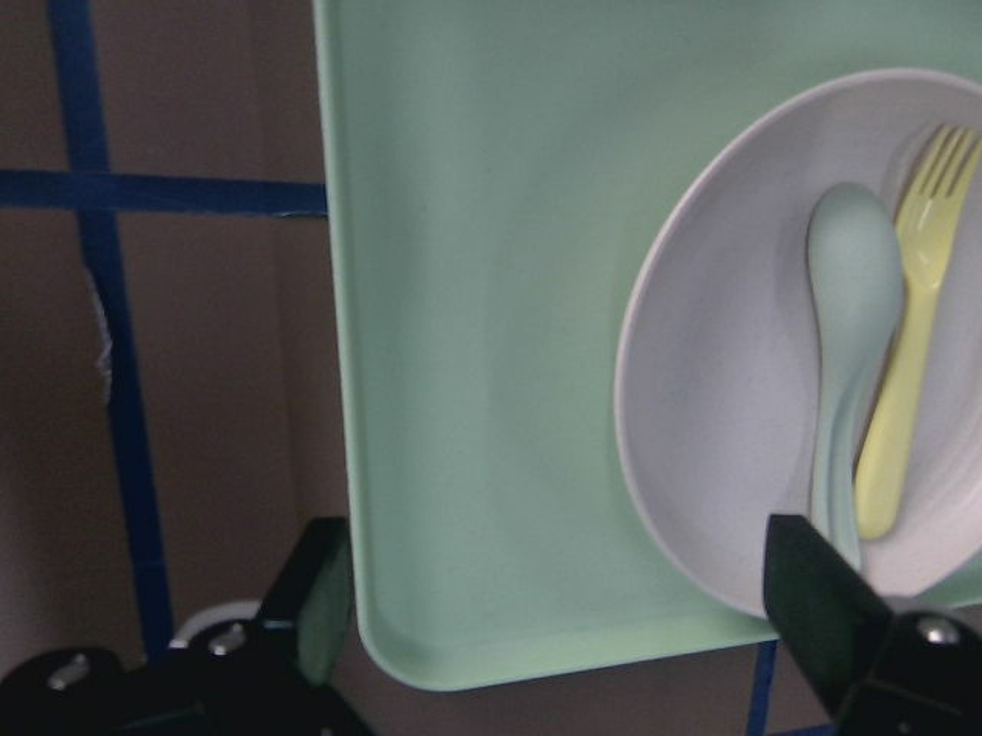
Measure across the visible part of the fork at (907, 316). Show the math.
Actual size ~ 13.7 cm
Edges: (858, 529), (952, 126)
Size in the image = sqrt((952 - 858)**2 + (529 - 126)**2) = 414 px
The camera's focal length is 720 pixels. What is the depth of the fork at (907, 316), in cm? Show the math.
Depth = focal length * actual size / size in the image = 720 * 13.7 / 414 = 23.8 cm
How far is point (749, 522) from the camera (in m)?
0.253
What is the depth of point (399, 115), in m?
0.181
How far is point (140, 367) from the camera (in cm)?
19.7
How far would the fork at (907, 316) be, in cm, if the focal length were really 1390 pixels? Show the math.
Depth = focal length * actual size / size in the image = 1390 * 13.7 / 414 = 46.0 cm
